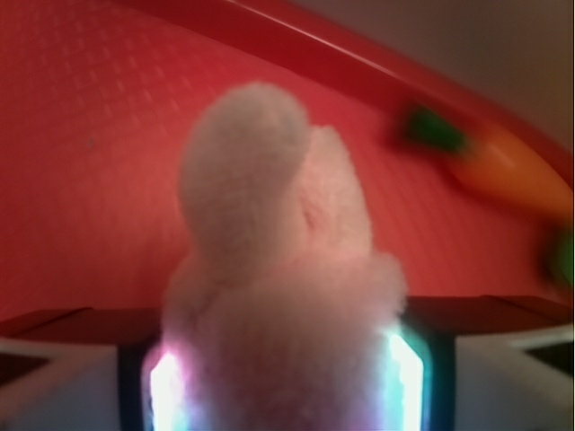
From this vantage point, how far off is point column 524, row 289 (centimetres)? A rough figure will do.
16 cm
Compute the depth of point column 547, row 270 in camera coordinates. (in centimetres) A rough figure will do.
17 cm
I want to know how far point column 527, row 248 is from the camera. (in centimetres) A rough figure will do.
16 cm
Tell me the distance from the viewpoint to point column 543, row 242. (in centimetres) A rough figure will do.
16 cm
